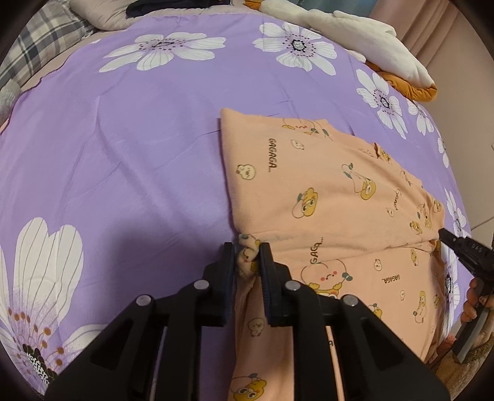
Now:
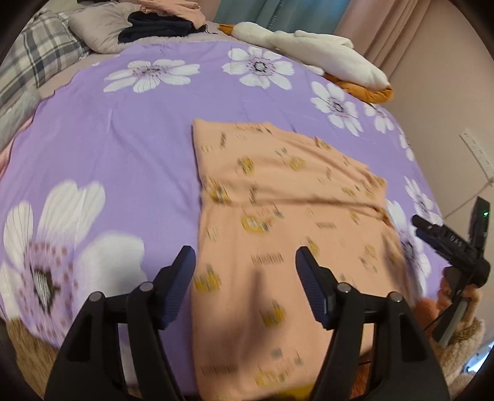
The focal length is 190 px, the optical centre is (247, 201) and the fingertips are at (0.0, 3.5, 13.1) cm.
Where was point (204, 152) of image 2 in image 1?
[242, 179]
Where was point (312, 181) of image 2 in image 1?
[383, 217]
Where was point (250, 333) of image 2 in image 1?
out of view
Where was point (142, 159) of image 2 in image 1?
[135, 182]
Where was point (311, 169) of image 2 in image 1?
[380, 196]
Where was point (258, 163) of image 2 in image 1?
[323, 193]
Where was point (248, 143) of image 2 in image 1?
[306, 156]
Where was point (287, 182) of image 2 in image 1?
[360, 224]
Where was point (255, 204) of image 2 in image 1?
[318, 264]
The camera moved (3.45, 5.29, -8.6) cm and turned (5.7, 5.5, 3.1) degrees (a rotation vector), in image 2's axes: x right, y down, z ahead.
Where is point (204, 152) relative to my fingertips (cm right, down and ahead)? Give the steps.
Same point in image 1: (242, 179)
Lens distortion: small
With the camera's turn undone = (242, 179) rotated by (-5.7, -5.5, -3.1) degrees = (223, 199)
Disparity in y = 199 − 152 = 47 px
Pixels from centre = 199 − 201 = -2 px
Depth = (focal length × move down − pixels from centre × move ahead) ÷ disparity = (190 × 5.29 − (-2) × (-8.6)) ÷ 47 = (1005.1 − 17.2) ÷ 47 = 987.9 ÷ 47 = 21.0 cm
Right of the camera ≈ -5.0 cm
Down from the camera ≈ -5.7 cm
Offset = (right, down, depth) − fingertips = (-5.0, -5.7, 21.0) − (0.0, 3.5, 13.1) = (-5.0, -9.2, 7.9) cm
Between the fingers? no
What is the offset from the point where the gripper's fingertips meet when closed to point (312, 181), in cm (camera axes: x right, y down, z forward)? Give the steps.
Same point in image 1: (383, 217)
Lens distortion: too large to triangulate
Estimated depth ≈ 25.8 cm
Right of the camera ≈ 9.2 cm
Down from the camera ≈ -2.9 cm
Offset = (right, down, depth) − fingertips = (9.2, -2.9, 25.8) − (0.0, 3.5, 13.1) = (9.2, -6.4, 12.7) cm
Between the fingers? no
